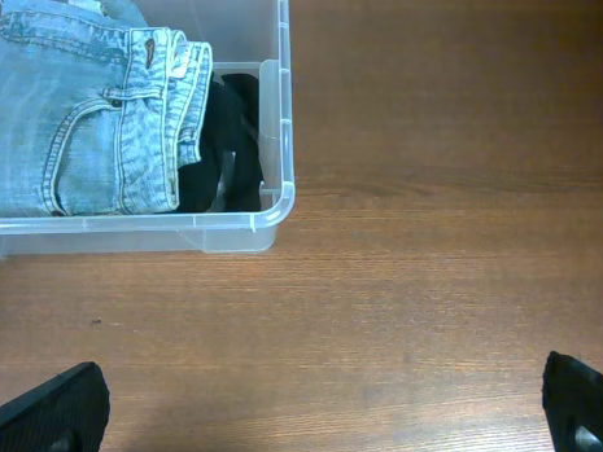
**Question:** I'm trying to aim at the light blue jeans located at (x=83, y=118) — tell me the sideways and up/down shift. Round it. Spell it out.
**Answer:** nineteen centimetres to the left and one centimetre up

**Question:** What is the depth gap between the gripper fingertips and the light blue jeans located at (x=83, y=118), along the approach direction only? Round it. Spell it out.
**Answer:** twenty-nine centimetres

